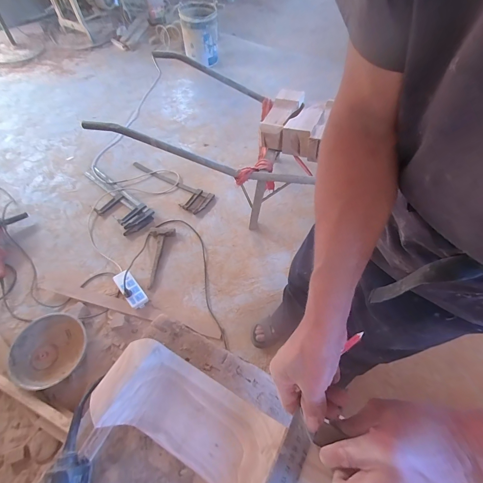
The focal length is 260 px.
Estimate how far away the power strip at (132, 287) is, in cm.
119.9
